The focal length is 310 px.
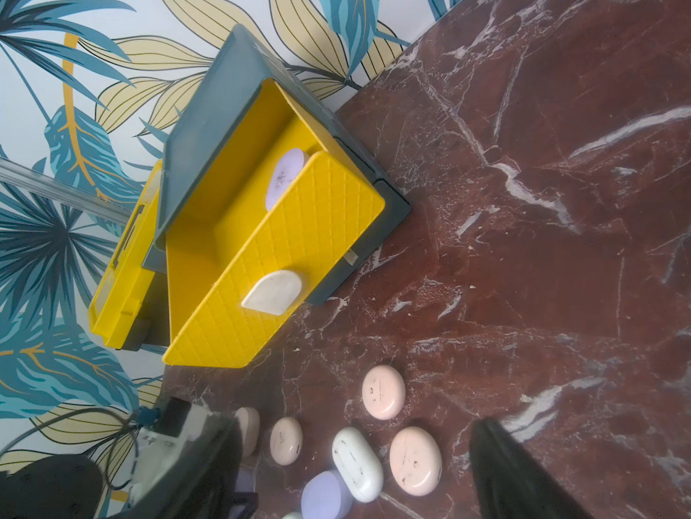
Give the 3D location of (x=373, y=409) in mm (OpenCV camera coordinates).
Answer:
(29, 143, 328)

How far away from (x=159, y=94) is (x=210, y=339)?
553mm

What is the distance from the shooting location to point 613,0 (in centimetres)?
30.9

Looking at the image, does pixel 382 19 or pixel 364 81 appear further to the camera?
pixel 364 81

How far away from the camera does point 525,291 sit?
28.3cm

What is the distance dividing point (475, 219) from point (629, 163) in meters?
0.132

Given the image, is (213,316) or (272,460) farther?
(272,460)

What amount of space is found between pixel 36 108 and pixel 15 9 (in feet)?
0.586

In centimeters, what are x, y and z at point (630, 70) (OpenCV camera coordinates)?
(26.2, -16.2, 27.9)

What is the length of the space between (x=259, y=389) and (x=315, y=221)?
0.365 meters

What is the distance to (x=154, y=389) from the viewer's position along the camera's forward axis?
0.782 meters

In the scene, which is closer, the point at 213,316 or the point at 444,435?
the point at 213,316

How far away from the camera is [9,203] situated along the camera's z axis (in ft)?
2.300

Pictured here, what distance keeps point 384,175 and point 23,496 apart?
0.397 m

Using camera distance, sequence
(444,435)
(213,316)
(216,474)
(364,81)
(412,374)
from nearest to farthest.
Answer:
(216,474) < (213,316) < (444,435) < (412,374) < (364,81)

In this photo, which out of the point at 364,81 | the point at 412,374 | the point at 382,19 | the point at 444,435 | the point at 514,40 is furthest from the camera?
the point at 364,81

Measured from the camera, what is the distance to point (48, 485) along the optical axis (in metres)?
0.224

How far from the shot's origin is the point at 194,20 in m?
0.507

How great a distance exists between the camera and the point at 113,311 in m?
0.578

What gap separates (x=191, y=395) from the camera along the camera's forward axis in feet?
2.071

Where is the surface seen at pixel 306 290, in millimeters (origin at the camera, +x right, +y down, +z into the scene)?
(-32, 23, 259)

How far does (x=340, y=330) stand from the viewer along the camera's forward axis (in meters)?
0.419
